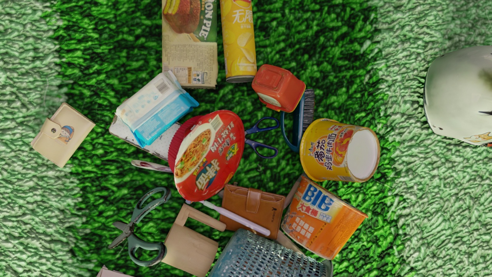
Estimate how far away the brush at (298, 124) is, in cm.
76.8
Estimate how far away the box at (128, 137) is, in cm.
73.9
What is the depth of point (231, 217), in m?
0.72
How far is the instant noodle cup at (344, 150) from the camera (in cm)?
72.0
